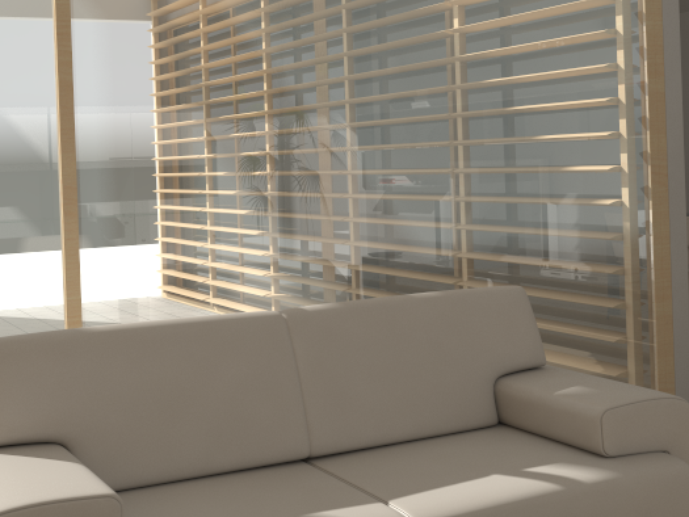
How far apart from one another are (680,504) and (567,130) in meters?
2.07

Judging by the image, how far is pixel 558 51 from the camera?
484cm

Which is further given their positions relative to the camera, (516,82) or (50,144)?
(516,82)

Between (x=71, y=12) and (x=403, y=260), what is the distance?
61.5 inches

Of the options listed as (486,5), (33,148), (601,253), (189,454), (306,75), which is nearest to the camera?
(189,454)

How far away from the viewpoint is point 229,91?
13.8 ft

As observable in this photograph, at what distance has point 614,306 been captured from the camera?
505 centimetres

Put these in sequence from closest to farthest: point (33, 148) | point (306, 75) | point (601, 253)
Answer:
1. point (33, 148)
2. point (306, 75)
3. point (601, 253)

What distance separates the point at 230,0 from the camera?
4.19 meters

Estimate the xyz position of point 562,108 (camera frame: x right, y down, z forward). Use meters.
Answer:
(0.92, -0.64, 4.87)

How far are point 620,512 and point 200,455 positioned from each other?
3.72 feet

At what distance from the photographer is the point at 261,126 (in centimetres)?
427

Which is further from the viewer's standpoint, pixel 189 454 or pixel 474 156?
pixel 474 156

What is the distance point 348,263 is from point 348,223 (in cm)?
15

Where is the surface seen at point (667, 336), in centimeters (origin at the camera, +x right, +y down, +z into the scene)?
(145, 35, 519)

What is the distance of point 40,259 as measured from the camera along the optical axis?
157 inches

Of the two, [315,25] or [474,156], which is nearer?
[315,25]

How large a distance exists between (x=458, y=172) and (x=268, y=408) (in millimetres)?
1656

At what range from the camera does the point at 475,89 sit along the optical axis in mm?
4670

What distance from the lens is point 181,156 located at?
415 centimetres

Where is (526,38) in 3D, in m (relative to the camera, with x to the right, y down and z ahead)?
(0.76, -0.92, 4.77)

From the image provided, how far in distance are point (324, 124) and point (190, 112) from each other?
527 mm

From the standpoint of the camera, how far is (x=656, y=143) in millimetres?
5105
